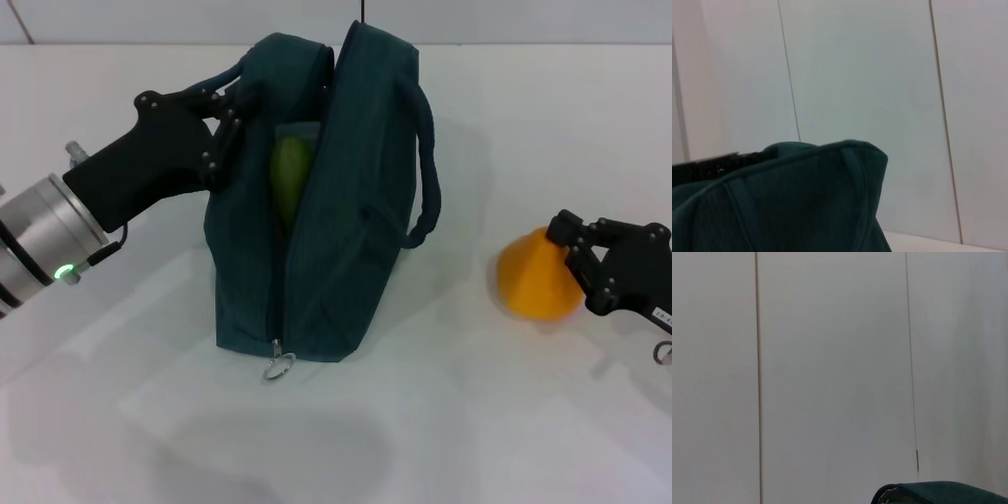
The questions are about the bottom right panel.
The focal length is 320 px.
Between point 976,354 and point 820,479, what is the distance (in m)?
0.668

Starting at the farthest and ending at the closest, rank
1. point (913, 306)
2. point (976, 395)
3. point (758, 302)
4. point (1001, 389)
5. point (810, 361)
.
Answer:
1. point (1001, 389)
2. point (976, 395)
3. point (913, 306)
4. point (810, 361)
5. point (758, 302)

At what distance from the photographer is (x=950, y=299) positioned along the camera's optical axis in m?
0.833

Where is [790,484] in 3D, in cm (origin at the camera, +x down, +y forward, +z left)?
(14.2, 43.2, 6.2)

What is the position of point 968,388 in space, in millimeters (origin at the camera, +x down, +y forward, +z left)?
(24, 876, -359)

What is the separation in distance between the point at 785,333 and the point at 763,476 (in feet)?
0.626

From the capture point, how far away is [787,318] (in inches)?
17.65

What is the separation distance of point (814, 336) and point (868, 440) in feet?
0.679

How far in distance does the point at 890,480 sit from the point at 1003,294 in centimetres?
89.8

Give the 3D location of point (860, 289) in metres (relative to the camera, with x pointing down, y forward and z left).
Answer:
(-0.160, 0.569, -0.042)

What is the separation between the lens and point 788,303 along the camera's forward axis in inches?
17.78

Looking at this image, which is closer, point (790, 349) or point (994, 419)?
point (790, 349)

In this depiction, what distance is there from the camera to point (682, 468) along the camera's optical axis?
33.6 centimetres

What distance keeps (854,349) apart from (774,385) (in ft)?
0.581

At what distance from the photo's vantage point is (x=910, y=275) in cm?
70.0

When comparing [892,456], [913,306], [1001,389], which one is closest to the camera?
[892,456]

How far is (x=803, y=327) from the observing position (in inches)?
18.38

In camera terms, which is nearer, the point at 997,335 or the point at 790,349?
the point at 790,349

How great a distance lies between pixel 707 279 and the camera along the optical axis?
1.211 feet

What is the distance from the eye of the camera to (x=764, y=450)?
0.408 meters

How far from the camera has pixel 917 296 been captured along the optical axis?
0.710 metres

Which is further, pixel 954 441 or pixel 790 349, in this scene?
pixel 954 441

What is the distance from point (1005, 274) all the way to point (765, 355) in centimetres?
112.1
